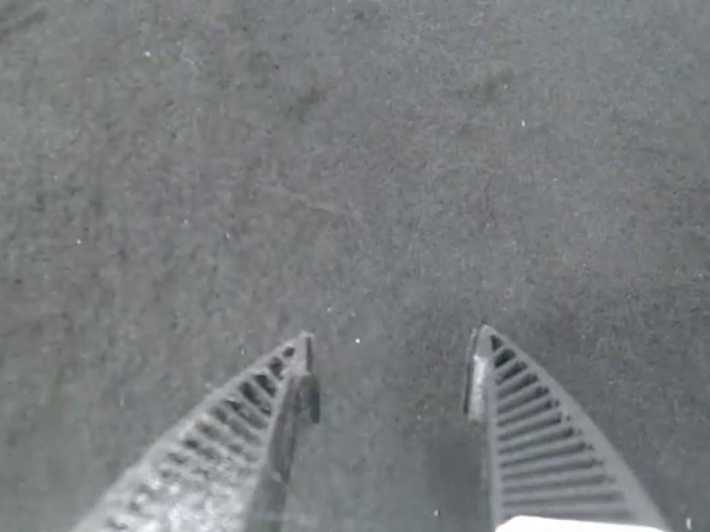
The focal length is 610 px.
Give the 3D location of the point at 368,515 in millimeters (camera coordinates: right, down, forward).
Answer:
(3, 63, 154)

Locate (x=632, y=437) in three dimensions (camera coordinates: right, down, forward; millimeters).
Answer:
(71, 44, 154)

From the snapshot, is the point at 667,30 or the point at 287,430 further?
the point at 667,30

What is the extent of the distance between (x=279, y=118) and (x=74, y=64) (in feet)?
0.24

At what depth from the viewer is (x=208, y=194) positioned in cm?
18.8

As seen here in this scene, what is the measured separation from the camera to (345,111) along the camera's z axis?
0.640 ft

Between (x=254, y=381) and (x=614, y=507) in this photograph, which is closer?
(x=614, y=507)

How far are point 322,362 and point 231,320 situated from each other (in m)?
0.03

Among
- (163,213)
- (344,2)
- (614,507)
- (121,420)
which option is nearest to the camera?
(614,507)

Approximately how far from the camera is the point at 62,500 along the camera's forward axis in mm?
161

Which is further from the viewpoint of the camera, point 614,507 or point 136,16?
point 136,16

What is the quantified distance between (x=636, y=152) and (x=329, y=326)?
0.347 feet

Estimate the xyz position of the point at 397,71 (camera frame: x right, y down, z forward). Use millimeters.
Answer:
(14, -63, 199)

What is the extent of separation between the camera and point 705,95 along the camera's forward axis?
18.6 centimetres

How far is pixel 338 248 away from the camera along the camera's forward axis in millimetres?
179

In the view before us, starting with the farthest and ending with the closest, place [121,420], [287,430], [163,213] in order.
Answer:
1. [163,213]
2. [121,420]
3. [287,430]

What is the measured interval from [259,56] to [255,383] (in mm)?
129

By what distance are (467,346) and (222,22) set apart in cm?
13.7

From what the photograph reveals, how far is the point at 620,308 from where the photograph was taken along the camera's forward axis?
0.17 meters

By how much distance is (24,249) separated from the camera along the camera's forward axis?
0.614 ft

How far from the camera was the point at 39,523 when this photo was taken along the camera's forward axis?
16.0 cm

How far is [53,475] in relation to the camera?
0.538ft

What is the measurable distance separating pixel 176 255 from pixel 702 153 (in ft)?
0.52
